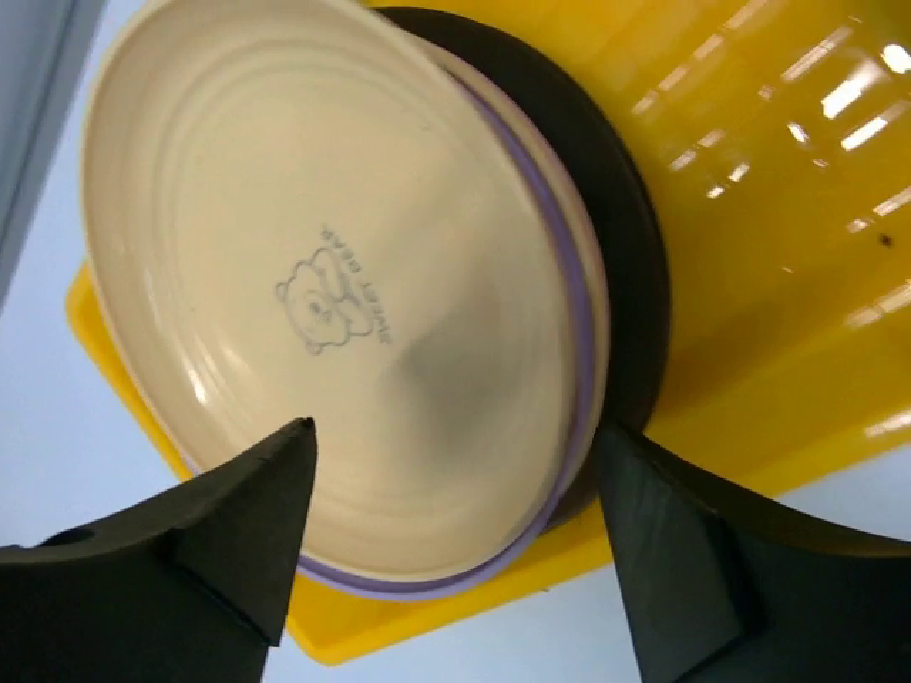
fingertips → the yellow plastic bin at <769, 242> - 13.5 cm.
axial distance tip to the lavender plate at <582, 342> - 2.1 cm.
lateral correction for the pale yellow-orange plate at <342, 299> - Left: 4.0 cm.
